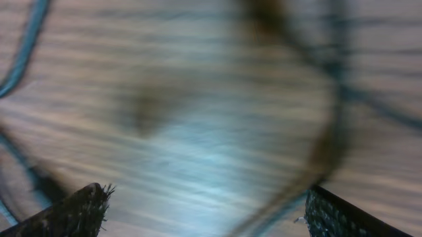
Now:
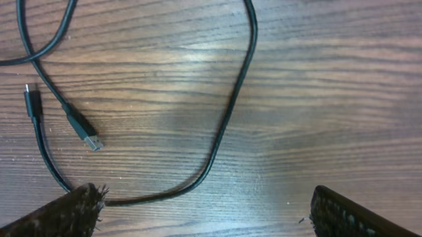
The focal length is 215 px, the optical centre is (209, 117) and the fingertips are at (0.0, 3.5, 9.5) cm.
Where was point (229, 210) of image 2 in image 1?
out of view
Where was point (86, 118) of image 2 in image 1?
[58, 184]
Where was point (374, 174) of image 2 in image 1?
out of view
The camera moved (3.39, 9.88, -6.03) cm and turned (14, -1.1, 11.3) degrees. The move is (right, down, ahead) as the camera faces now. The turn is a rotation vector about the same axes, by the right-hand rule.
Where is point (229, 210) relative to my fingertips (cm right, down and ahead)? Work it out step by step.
Match in image 1: out of view, so can't triangulate
Estimated depth ≈ 20.1 cm
Right of the camera = (x - centre x) * depth / focal length = (229 - 209) * 20.1 / 215 = 1.9 cm
Down from the camera = (y - centre y) * depth / focal length = (210 - 117) * 20.1 / 215 = 8.7 cm
Offset = (right, down, depth) - fingertips = (1.9, 8.7, 20.1) - (0.0, 3.5, 9.5) = (1.9, 5.2, 10.6) cm
Between the fingers? no
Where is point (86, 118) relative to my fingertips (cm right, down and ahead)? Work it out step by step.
Match in image 1: (58, 184)
Lens distortion: small
Without the rotation = (58, 184) rotated by (-14, 1.1, -11.3) degrees = (68, 279)
Shift in y = 279 - 118 = 161 px
Pixels from centre = 279 - 117 = 162 px
Depth = (focal length * move down - pixels from centre * move ahead) / shift = (215 * 9.88 - 162 * (-6.03)) / 161 = (2124.2 - (-976.86)) / 161 = 3101.06 / 161 = 19.3 cm
Right of the camera = (x - centre x) * depth / focal length = (86 - 209) * 19.3 / 215 = -11.0 cm
Down from the camera = (y - centre y) * depth / focal length = (118 - 117) * 19.3 / 215 = 0.1 cm
Offset = (right, down, depth) - fingertips = (-11.0, 0.1, 19.3) - (0.0, 3.5, 9.5) = (-11.0, -3.4, 9.8) cm
Between the fingers? no
